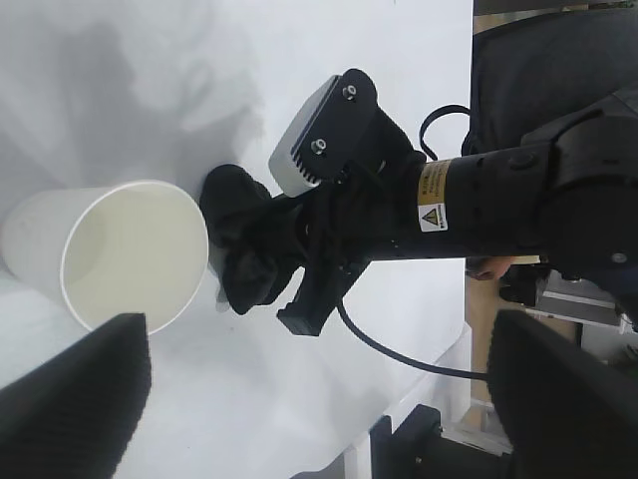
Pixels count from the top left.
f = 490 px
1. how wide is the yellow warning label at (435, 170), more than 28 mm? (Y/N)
N
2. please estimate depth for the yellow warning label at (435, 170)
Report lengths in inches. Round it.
About 10 in.
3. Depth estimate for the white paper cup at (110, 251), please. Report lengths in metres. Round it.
Close to 0.28 m.
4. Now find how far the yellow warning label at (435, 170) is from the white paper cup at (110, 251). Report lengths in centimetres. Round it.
Roughly 19 cm.
